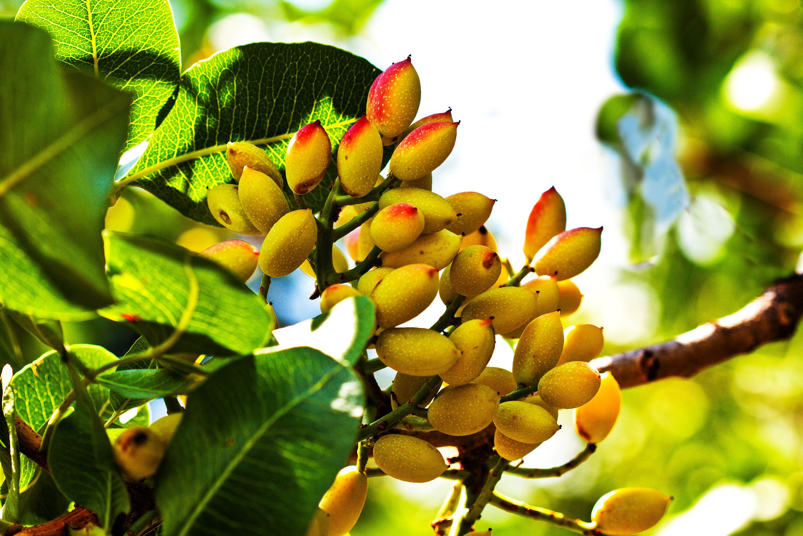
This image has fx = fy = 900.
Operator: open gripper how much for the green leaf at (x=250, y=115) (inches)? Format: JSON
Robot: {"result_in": 2.1}
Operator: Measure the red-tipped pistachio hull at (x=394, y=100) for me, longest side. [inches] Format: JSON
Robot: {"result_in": 0.8}
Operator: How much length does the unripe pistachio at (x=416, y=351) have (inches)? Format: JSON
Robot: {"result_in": 0.7}
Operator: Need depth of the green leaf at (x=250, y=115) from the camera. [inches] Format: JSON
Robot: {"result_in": 10.2}
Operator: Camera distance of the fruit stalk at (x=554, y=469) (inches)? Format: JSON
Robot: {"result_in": 10.4}
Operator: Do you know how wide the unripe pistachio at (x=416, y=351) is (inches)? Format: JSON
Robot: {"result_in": 0.4}
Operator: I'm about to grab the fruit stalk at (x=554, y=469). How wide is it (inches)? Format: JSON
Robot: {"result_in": 0.1}
